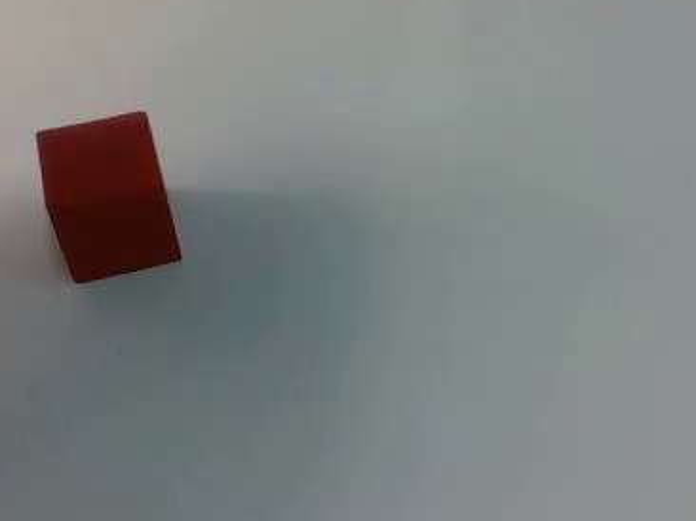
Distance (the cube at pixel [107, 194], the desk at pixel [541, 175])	0.200 metres.
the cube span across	0.048 metres.
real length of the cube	0.067 metres.
